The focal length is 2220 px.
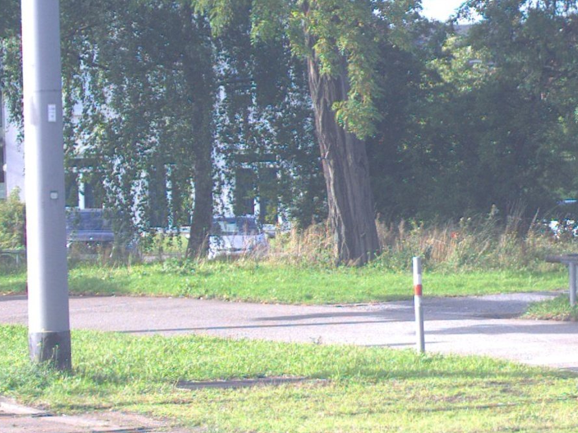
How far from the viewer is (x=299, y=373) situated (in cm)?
1890

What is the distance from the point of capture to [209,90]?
38908 mm

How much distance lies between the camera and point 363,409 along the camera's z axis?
1613 centimetres

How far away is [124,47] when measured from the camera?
38.7 metres

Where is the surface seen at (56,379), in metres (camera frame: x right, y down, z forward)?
(-1.84, 1.28, 17.65)

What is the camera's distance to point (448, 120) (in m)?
42.5

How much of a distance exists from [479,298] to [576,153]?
47.5 feet

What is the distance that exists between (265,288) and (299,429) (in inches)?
598

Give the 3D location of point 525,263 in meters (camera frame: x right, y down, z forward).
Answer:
(3.44, 0.68, 32.19)

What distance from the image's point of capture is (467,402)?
657 inches

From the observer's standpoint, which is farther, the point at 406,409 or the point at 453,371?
the point at 453,371

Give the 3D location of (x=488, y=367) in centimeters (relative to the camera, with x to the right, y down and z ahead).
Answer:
(169, 127, 1883)

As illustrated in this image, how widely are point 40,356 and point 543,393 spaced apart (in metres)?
4.90

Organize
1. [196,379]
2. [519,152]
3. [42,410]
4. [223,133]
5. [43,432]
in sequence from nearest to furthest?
1. [43,432]
2. [42,410]
3. [196,379]
4. [223,133]
5. [519,152]

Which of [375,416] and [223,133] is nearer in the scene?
[375,416]

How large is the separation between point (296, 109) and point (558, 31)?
7.27 metres

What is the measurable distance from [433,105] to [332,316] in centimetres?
1455

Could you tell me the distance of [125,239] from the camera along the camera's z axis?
124ft

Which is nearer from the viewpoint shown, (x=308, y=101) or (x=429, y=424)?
(x=429, y=424)

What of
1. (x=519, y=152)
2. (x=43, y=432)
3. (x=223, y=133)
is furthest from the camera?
(x=519, y=152)

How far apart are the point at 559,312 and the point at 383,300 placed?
12.0ft

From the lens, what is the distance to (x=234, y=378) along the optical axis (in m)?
18.6

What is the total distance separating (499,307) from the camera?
2736 cm
